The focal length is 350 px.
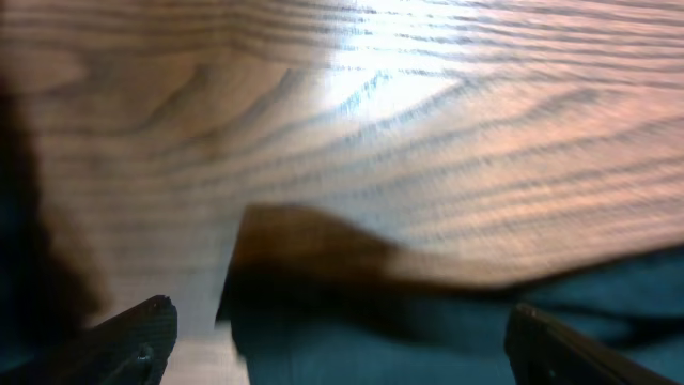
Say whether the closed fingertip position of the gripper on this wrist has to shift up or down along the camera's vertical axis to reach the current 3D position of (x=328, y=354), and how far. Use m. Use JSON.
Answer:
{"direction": "down", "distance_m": 0.046}

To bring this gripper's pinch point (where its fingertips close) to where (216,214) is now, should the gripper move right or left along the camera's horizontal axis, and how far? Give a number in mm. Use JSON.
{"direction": "left", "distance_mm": 49}

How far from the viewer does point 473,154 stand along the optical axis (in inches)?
5.51

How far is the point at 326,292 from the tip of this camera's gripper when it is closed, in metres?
0.064

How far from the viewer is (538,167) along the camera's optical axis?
145mm

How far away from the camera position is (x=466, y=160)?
14.1cm

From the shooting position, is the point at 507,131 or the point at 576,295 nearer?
the point at 507,131

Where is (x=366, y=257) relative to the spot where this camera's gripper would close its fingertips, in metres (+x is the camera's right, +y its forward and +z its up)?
(0.011, 0.058, 0.006)

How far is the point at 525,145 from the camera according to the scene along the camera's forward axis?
14.1 cm

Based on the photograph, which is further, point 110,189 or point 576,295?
point 576,295

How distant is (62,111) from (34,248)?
0.056m

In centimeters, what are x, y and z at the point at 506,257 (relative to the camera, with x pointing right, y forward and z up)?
(7.6, 16.1, -3.0)

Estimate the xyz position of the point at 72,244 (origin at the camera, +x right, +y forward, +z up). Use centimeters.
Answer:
(-10.7, 13.6, -2.0)

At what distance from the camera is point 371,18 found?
11.7 centimetres

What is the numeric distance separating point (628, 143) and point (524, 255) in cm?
6.4

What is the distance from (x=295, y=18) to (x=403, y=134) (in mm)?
56

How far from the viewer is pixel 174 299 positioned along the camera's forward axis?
0.496ft

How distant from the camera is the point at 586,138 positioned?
0.143 metres

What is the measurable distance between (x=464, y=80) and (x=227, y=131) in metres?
0.089

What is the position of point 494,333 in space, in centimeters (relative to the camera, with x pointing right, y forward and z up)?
(7.7, 17.6, -7.1)

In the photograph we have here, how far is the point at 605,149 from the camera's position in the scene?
5.72 inches

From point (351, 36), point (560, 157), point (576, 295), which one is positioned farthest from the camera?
point (576, 295)

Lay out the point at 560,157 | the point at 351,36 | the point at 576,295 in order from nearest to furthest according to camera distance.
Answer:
the point at 351,36 < the point at 560,157 < the point at 576,295

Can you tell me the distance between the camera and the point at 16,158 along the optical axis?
0.398ft

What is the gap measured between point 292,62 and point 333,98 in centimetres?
1.9

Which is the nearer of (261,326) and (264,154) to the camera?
(264,154)

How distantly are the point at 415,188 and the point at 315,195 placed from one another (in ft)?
0.134
